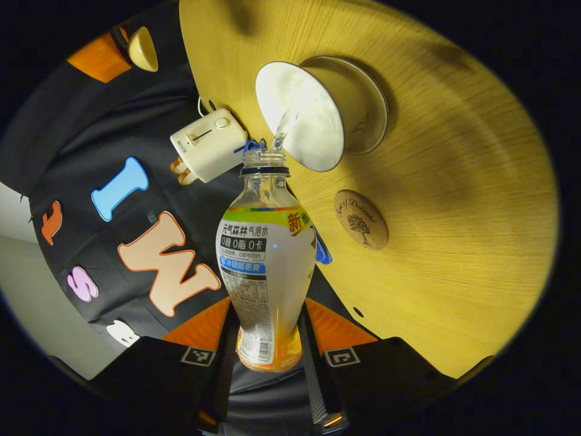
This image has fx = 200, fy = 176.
The distance between the lens and the spot at pixel x=158, y=264 is 61 cm.
The distance between the lens and the spot at pixel x=414, y=255 is 18 cm.
The distance between the lens and the spot at pixel x=410, y=232 is 17 cm.
The distance between the lens and the spot at pixel x=261, y=248 is 8 cm.
The distance between the lens and the spot at pixel x=255, y=157 is 10 cm.
The distance between the lens and the spot at pixel x=209, y=201 is 67 cm.
The spot at pixel x=278, y=117 appears at a camera distance of 12 cm.
